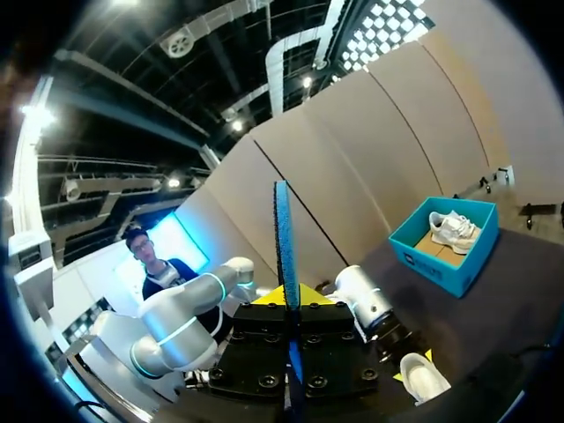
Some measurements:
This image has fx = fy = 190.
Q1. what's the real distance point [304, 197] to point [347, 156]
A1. Around 63.9 cm, point to point.

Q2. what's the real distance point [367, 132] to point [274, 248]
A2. Around 154.3 cm, point to point.

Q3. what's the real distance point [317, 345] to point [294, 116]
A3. Around 183.8 cm, point to point.

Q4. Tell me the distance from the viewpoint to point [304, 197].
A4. Maybe 164.2 cm.

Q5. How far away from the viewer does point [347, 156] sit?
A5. The camera is 175.2 cm from point [347, 156].

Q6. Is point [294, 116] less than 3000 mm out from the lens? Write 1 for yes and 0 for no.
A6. 1

